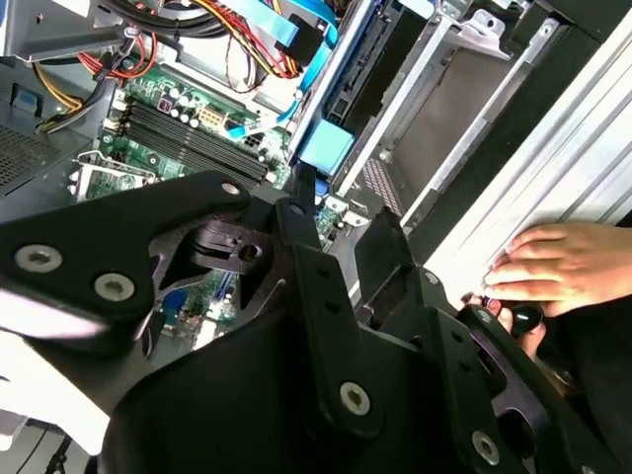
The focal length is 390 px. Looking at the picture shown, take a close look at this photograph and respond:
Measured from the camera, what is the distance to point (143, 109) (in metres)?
0.34

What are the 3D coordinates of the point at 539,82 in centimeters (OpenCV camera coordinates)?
(10.9, -7.4, 18.7)

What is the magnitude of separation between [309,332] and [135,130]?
1.101 feet

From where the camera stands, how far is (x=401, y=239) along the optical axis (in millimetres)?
140

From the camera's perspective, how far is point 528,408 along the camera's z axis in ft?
0.32

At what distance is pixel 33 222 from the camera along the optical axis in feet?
0.23

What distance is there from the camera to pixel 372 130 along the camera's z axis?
220 millimetres

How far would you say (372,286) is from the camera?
0.14 metres

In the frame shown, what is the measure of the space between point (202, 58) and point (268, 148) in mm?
93

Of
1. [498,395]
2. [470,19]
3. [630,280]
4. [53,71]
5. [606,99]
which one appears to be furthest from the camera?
[630,280]

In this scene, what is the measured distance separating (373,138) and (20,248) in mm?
185

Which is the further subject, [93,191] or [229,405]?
[93,191]

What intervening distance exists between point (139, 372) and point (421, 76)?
34.6 centimetres

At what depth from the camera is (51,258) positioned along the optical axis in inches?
2.54

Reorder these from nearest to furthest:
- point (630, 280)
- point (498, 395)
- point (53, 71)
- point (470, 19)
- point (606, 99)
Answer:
point (498, 395) < point (470, 19) < point (53, 71) < point (606, 99) < point (630, 280)

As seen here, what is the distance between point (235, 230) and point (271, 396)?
1.98 inches

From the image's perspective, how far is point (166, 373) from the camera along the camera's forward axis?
0.203ft

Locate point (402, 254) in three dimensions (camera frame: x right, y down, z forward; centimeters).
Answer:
(3.0, 0.7, 13.4)

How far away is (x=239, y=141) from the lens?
13.99 inches

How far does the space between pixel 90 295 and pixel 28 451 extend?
2.21 m

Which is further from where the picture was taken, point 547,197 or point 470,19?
point 547,197

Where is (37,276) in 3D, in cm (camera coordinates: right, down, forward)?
(-4.3, 0.7, 6.1)

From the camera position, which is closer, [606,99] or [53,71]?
[53,71]
